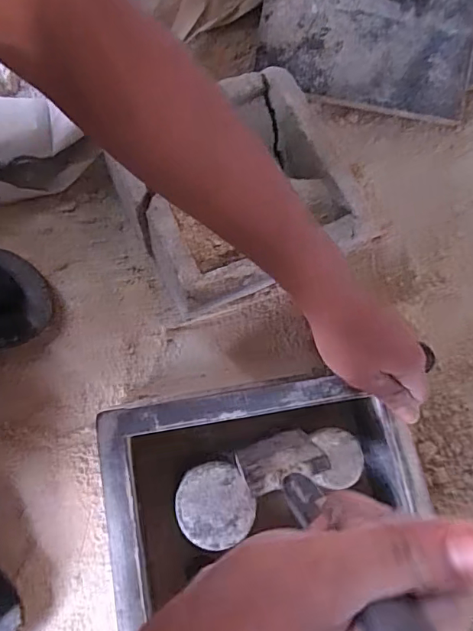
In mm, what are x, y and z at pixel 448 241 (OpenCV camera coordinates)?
(238, -87, 567)

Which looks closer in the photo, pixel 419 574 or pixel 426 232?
pixel 419 574

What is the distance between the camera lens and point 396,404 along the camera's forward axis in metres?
0.393

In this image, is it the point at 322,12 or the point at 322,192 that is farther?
the point at 322,12

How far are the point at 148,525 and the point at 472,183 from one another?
51.3cm

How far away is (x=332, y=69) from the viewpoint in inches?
21.89

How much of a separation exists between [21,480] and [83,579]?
109 millimetres

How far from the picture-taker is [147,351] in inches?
19.77

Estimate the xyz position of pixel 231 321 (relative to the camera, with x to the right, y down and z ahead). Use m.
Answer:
(-0.007, 0.004, 0.520)

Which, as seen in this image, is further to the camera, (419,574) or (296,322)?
(296,322)

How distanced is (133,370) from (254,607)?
336 mm

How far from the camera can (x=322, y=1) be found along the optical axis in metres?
0.551

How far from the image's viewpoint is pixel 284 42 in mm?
551

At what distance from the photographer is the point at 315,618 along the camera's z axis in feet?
0.569

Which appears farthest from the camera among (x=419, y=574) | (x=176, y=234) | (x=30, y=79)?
(x=176, y=234)

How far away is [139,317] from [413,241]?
0.318m

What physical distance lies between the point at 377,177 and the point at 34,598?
56.6 cm

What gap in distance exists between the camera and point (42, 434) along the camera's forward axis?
0.480 m

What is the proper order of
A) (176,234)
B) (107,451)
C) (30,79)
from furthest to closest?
(176,234), (107,451), (30,79)

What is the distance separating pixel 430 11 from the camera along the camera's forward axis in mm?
556

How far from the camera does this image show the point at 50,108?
1.489ft

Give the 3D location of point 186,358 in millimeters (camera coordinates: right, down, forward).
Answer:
(-54, 43, 509)

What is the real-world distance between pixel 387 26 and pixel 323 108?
115 millimetres
